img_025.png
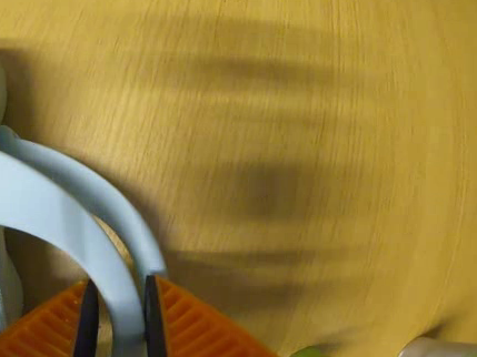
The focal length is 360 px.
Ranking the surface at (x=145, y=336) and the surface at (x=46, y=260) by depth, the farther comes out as the surface at (x=46, y=260).
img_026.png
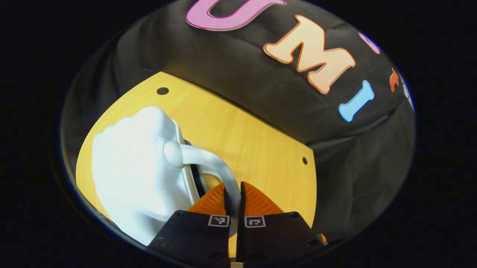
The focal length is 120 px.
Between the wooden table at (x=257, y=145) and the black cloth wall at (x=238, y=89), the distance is 27.6 cm.
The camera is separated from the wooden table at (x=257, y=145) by 49.2 cm.
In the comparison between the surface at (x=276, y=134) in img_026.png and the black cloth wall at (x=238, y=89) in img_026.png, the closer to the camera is the black cloth wall at (x=238, y=89) in img_026.png.
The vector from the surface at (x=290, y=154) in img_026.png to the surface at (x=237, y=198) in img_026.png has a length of 54.7 cm.
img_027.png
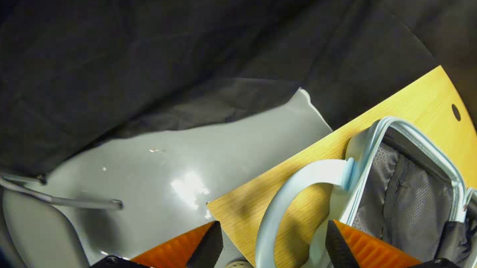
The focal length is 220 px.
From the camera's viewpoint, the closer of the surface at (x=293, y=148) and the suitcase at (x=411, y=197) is the suitcase at (x=411, y=197).
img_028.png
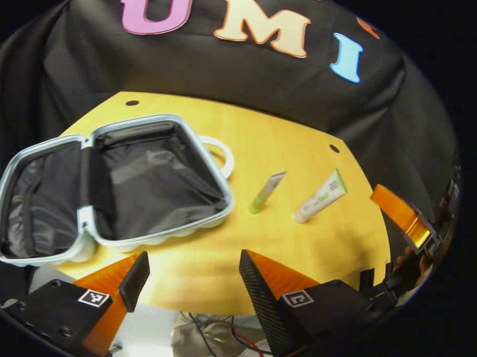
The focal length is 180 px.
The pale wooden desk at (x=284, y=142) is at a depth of 57.5 cm.
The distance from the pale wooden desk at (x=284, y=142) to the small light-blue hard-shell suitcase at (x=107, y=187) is 52.8 cm.
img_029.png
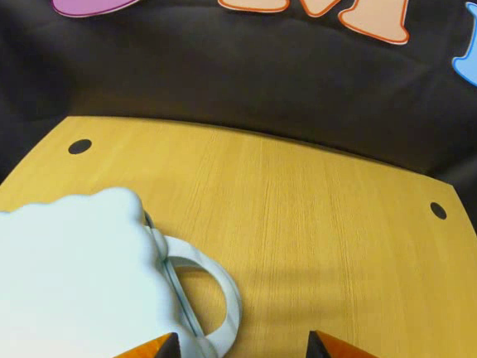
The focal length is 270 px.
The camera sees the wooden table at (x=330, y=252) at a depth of 37.4 cm.
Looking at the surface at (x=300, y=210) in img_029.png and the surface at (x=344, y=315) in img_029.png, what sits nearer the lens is the surface at (x=344, y=315) in img_029.png.
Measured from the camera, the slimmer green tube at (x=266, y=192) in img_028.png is 30.9 cm away.
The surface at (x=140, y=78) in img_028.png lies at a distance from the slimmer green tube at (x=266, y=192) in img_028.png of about 68.8 cm.
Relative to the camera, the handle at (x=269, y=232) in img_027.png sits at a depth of 12.1 cm.
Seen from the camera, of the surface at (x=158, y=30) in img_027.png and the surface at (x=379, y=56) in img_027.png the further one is the surface at (x=379, y=56) in img_027.png.
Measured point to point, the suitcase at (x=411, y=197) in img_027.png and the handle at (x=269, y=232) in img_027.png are 19.0 cm apart.
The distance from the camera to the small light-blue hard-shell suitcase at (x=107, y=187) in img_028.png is 26.2 cm.
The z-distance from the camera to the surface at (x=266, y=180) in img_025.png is 20.1 cm.
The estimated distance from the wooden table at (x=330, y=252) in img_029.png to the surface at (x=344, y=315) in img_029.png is 11.4 cm.
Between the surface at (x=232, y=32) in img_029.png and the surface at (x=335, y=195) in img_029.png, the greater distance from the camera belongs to the surface at (x=335, y=195) in img_029.png.
